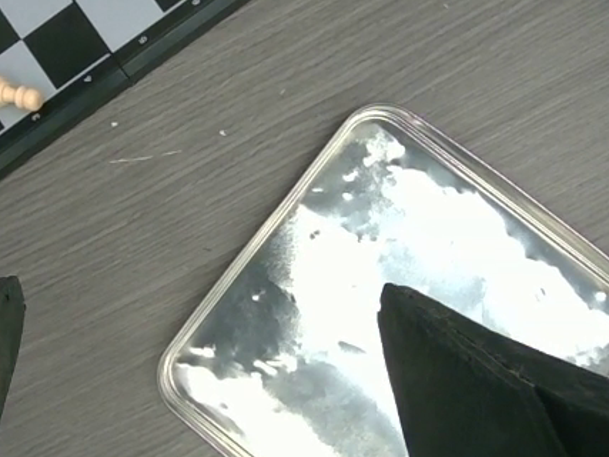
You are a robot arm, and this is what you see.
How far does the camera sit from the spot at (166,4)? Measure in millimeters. ~292 mm
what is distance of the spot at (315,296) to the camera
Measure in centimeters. ~31.2 cm
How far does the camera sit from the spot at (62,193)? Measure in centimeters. ~30.3 cm
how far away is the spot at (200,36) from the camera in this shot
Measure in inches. ~12.1 in
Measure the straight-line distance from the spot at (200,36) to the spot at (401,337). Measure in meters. ~0.223 m
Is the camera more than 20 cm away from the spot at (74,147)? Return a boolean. true
